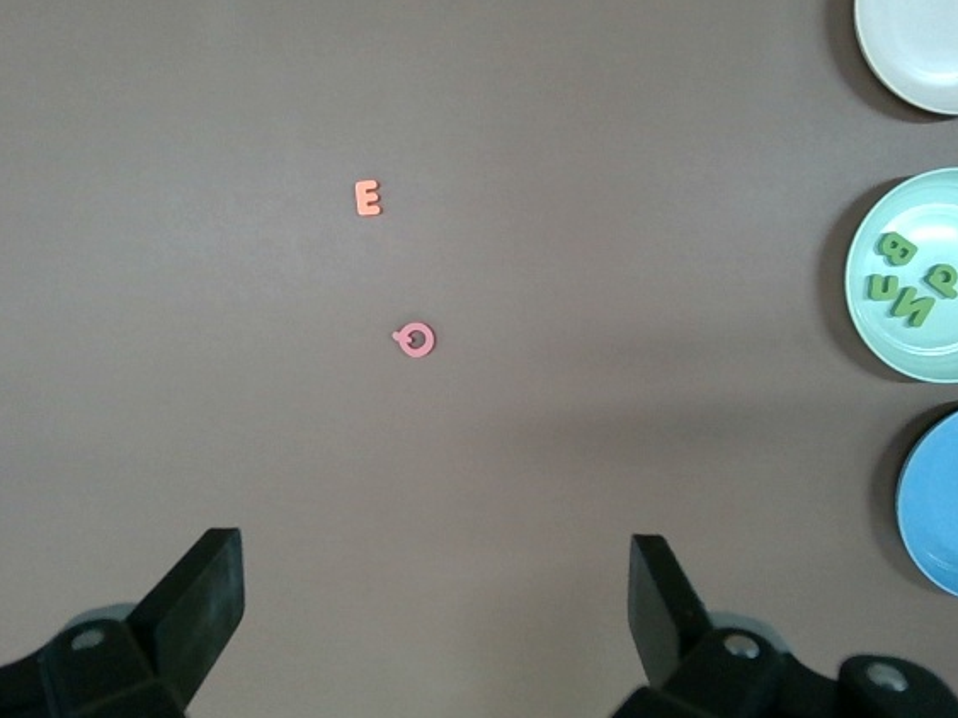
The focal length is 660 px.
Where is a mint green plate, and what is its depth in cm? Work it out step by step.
Position in the image: (933, 257)
Opposite edges: (931, 172), (931, 381)
Span in the image = 381 − 172 = 209 px
Real span ≈ 19.4 cm
Distance from the camera = focal length × real span ÷ span in the image = 660 × 19.4 ÷ 209 = 61.3 cm
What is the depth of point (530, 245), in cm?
62.2
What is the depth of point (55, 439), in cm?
63.3
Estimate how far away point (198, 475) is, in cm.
63.7
